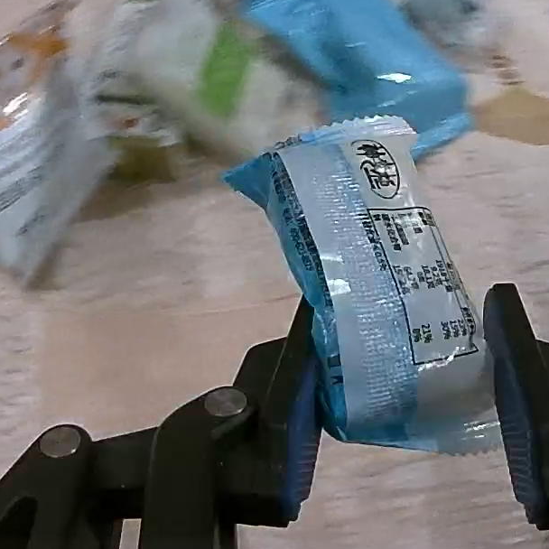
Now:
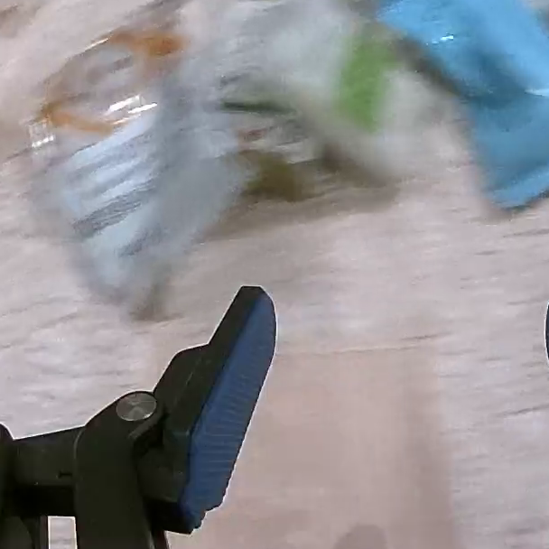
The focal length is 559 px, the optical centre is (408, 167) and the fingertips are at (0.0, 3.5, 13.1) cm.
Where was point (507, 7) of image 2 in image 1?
[366, 1]
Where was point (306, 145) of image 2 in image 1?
[172, 131]
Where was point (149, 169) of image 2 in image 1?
[38, 157]
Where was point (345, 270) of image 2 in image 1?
[208, 242]
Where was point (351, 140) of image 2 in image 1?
[214, 126]
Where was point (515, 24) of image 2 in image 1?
[373, 17]
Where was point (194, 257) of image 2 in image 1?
[76, 234]
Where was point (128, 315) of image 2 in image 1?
[24, 287]
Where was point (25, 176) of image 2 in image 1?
out of view
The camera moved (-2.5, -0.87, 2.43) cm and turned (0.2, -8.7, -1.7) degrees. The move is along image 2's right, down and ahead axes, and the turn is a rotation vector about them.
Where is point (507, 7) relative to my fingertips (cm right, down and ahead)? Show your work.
In image 1: (366, 1)
Lens distortion: too large to triangulate
Estimated depth ~ 26.8 cm
Right of the camera ~ 4.9 cm
Down from the camera ~ -8.0 cm
Offset = (right, down, depth) - fingertips = (4.9, -8.0, 26.8) - (0.0, 3.5, 13.1) = (4.9, -11.5, 13.7) cm
Between the fingers? no
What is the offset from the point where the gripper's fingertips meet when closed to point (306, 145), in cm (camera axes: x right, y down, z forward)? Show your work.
In image 1: (172, 131)
Lens distortion: too large to triangulate
Estimated depth ~ 20.6 cm
Right of the camera = (x - centre x) * depth / focal length = (306 - 408) * 20.6 / 559 = -3.8 cm
Down from the camera = (y - centre y) * depth / focal length = (145 - 167) * 20.6 / 559 = -0.8 cm
Offset = (right, down, depth) - fingertips = (-3.8, -0.8, 20.6) - (0.0, 3.5, 13.1) = (-3.8, -4.3, 7.5) cm
Between the fingers? no
